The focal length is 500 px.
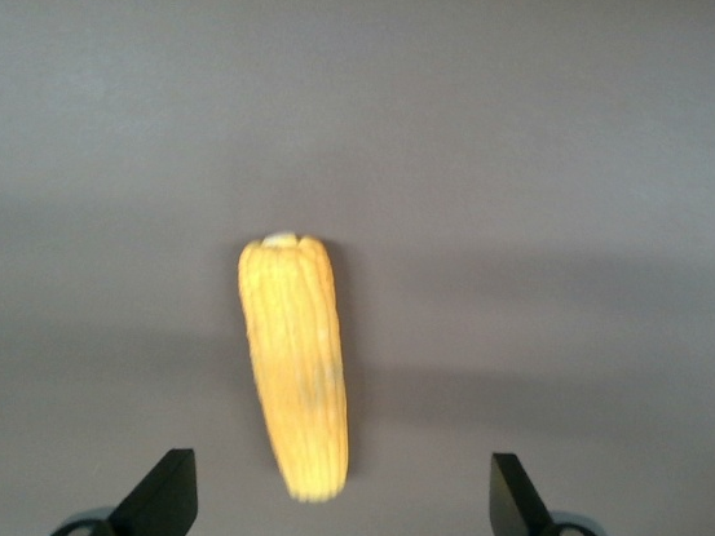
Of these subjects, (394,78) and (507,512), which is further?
(394,78)

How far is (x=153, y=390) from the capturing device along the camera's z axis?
0.315 metres

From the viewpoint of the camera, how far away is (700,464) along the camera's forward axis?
0.308 metres

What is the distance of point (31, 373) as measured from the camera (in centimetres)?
31.7

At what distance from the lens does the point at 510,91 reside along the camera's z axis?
27.3 cm

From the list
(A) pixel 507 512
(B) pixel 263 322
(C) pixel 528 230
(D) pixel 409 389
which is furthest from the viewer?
(D) pixel 409 389

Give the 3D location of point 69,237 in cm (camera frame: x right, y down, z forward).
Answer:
(-16.8, -1.8, 29.9)

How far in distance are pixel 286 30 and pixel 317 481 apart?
0.825 feet

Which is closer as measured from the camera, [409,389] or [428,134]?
[428,134]

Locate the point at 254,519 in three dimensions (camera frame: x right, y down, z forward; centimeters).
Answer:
(-6.9, 16.8, 33.0)

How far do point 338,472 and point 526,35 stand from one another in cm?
26.6

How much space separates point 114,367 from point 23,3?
0.208 m

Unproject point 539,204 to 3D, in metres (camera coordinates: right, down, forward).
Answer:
(0.105, -0.036, 0.283)

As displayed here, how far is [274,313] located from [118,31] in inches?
6.89

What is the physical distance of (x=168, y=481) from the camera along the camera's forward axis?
131 mm

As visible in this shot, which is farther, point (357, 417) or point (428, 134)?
point (357, 417)

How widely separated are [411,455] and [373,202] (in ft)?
0.533

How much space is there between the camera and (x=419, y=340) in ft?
0.988

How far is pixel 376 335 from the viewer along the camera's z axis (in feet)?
0.991

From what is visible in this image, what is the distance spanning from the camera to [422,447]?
314 millimetres

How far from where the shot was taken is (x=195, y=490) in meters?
0.149

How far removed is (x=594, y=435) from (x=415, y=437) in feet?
0.374

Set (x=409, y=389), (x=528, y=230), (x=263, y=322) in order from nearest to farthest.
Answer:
(x=263, y=322), (x=528, y=230), (x=409, y=389)
